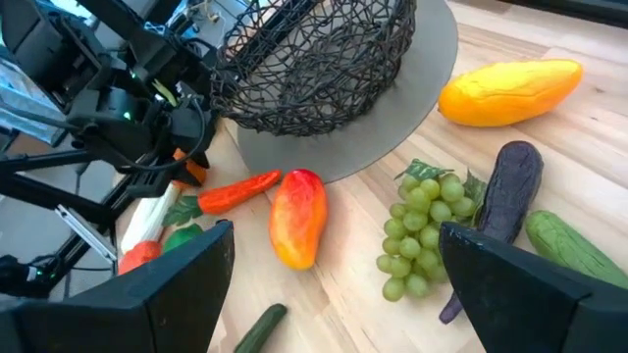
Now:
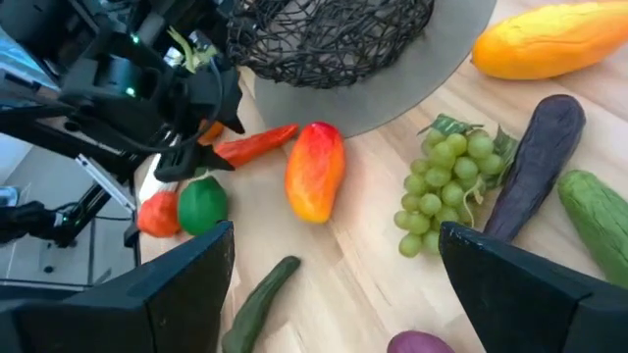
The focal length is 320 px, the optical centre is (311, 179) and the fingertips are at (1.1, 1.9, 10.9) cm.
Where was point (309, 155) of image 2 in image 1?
[292, 202]
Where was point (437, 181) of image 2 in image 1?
[414, 226]
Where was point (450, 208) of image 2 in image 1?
[429, 251]
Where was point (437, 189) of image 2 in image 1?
[415, 232]
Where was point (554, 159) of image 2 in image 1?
[520, 201]
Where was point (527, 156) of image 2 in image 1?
[495, 198]
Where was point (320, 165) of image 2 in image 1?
[303, 211]
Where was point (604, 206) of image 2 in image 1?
[568, 245]
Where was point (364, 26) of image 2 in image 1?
[339, 83]
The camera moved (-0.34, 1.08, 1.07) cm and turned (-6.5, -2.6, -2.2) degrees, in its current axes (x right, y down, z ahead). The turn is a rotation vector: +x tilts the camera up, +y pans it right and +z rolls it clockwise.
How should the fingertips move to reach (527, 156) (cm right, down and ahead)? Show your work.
Match in image 1: (495, 198)
Lens distortion: small
Corrected for the turn = (495, 198) rotated by (6.5, 2.6, 2.2) degrees = (514, 169)
Disparity in x = 514 − 527 = -13 px
Pixels from centre = 514 − 311 = 203 px
Depth = (focal length × move right − pixels from centre × move ahead) / disparity = (320 × (-0.34) − 203 × 1.07) / (-13) = (-108.8 − 217.21) / (-13) = -326.01 / (-13) = 25.1 cm
Right of the camera ≈ 17.2 cm
Down from the camera ≈ -1.8 cm
Offset = (right, down, depth) − fingertips = (17.2, -1.8, 25.1) − (1.1, 1.9, 10.9) = (16.1, -3.7, 14.2) cm
Would the fingertips close on that exact spot? no
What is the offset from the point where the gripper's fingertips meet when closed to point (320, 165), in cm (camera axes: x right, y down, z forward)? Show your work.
Match in image 1: (303, 211)
Lens distortion: small
Corrected for the turn = (303, 211) rotated by (6.5, 2.6, 2.2) degrees = (317, 175)
Disparity in y = 175 − 165 = 10 px
Pixels from centre = 175 − 179 = -4 px
Depth = (focal length × move down − pixels from centre × move ahead) / disparity = (320 × 1.08 − (-4) × 1.07) / 10 = (345.6 − (-4.28)) / 10 = 349.88 / 10 = 35.0 cm
Right of the camera = (x − centre x) × depth / focal length = (320 − 311) × 35.0 / 320 = 1.0 cm
Down from the camera = (y − centre y) × depth / focal length = (165 − 179) × 35.0 / 320 = -1.5 cm
Offset = (right, down, depth) − fingertips = (1.0, -1.5, 35.0) − (1.1, 1.9, 10.9) = (-0.1, -3.4, 24.1) cm
Would the fingertips close on that exact spot? no
